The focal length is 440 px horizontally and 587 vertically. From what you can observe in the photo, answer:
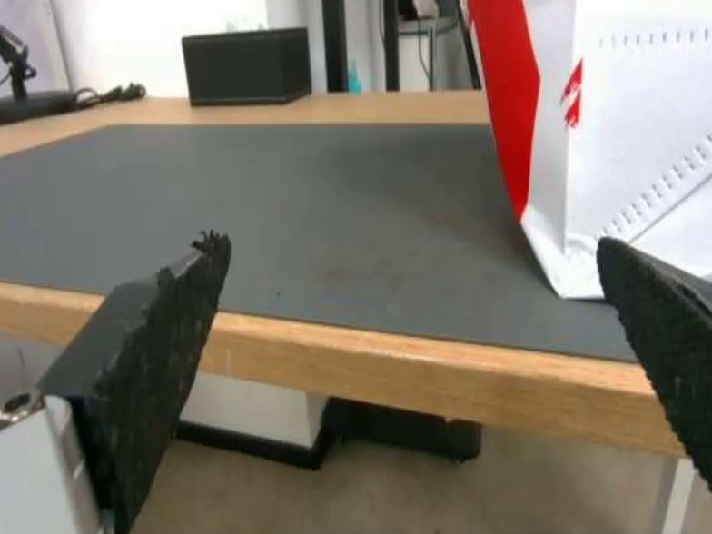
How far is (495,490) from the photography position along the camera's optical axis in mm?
1102

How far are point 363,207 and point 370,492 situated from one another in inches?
35.08

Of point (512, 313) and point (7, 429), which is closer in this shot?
point (7, 429)

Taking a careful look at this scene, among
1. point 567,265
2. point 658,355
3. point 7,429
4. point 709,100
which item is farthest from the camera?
point 567,265

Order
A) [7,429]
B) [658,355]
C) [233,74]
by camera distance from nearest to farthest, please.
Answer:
[7,429]
[658,355]
[233,74]

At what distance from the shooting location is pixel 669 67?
0.627ft

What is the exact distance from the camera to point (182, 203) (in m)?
0.422

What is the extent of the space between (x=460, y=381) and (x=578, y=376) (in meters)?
0.055

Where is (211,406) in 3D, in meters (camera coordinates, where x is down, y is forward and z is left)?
(0.310, 1.345, 0.427)

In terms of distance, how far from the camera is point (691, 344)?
0.085 metres

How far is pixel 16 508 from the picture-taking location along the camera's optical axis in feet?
0.212

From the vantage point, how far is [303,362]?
0.822ft

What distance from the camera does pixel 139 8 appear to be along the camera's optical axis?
0.972 metres

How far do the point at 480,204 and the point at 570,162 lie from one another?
140mm

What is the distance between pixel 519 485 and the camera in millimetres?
1109

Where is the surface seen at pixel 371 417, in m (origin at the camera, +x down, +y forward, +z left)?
(0.317, 1.253, -0.049)

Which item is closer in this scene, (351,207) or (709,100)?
(709,100)

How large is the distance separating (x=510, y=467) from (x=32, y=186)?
3.641 feet

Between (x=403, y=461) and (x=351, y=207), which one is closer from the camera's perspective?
(x=351, y=207)

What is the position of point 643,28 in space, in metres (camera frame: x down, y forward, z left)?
(-0.082, 0.191, -0.132)

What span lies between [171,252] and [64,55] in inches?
38.21

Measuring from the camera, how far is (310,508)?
3.687 ft
